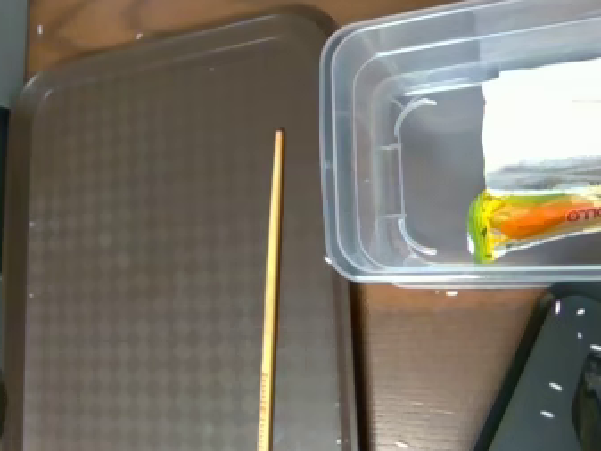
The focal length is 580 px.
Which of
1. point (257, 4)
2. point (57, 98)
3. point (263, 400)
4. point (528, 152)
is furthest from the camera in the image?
point (57, 98)

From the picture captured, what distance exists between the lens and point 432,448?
1.187 ft

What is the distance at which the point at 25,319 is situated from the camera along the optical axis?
482 millimetres

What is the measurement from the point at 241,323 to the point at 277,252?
0.057 metres

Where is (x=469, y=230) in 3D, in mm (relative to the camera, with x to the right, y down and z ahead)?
(103, 3, 358)

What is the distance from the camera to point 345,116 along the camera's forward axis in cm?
30.6

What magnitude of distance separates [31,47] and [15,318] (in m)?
0.244

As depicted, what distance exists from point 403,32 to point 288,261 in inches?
6.66

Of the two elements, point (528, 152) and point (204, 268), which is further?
point (204, 268)

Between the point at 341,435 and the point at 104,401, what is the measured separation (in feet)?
0.621

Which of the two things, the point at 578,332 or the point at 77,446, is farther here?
the point at 77,446

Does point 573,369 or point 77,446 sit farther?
point 77,446

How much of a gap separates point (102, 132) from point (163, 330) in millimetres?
171

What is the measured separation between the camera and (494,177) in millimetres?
340

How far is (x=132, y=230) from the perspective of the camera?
1.479 ft

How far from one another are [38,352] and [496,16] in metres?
0.422

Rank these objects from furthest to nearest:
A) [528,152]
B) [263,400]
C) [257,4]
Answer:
[257,4], [263,400], [528,152]

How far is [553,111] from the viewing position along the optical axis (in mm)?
328

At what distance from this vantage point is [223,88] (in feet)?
1.419

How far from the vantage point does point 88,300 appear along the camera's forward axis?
0.461 meters

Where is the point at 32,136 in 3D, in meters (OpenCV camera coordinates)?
(-0.236, -0.079, 0.498)

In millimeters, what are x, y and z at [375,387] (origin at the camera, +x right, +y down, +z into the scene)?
(47, 103, 376)

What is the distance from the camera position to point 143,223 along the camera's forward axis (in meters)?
0.448
